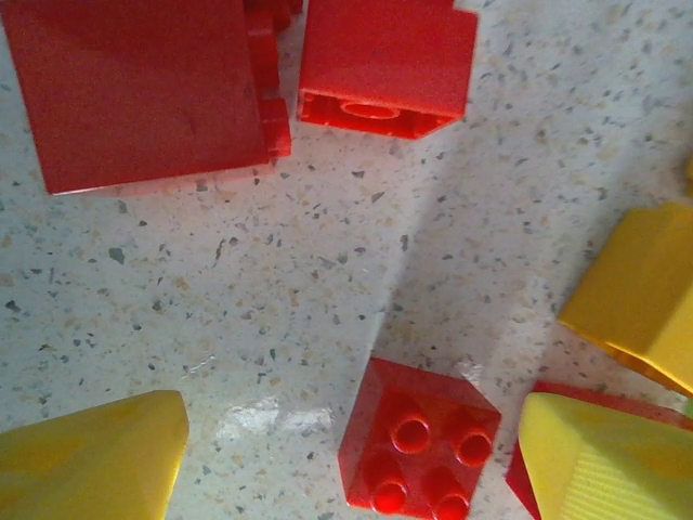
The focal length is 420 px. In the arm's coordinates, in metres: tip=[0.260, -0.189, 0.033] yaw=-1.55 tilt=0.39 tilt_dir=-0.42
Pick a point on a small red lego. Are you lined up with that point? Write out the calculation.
Small red lego: at (419, 449)
Where the gripper would land: (338, 374)
Error right in the image: about 0.016 m
Error up in the image: about -0.009 m
Image right, in the arm's axes = (cos(yaw), sin(yaw)) = (cos(-1.55), sin(-1.55)) = (0.021, -1.000)
Image up, in the arm's axes = (-sin(yaw), cos(yaw)) = (1.000, 0.021)
Move = error right * image right + error up * image up = 0.016 * (0.021, -1.000) + (-0.009) * (1.000, 0.021) = (-0.009, -0.016) m
Goal = tip + move = (0.260, -0.189) + (-0.009, -0.016) = (0.251, -0.205) m
Distance to move = sqrt((-0.009)^2 + (-0.016)^2) = 0.018 m
Lined up (within 0.02 m)? 0.018 < 0.02, so yes
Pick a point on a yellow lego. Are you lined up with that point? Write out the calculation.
Yellow lego: at (639, 291)
Where the gripper would land: (338, 374)
Error right in the image: about 0.072 m
Error up in the image: about 0.025 m
Image right, in the arm's axes = (cos(yaw), sin(yaw)) = (cos(-1.55), sin(-1.55)) = (0.021, -1.000)
Image up, in the arm's axes = (-sin(yaw), cos(yaw)) = (1.000, 0.021)
Move = error right * image right + error up * image up = 0.072 * (0.021, -1.000) + 0.025 * (1.000, 0.021) = (0.027, -0.071) m
Goal = tip + move = (0.260, -0.189) + (0.027, -0.071) = (0.287, -0.260) m
Distance to move = sqrt(0.027^2 + (-0.071)^2) = 0.076 m
Lined up (within 0.02 m)? 0.076 >= 0.02, so no
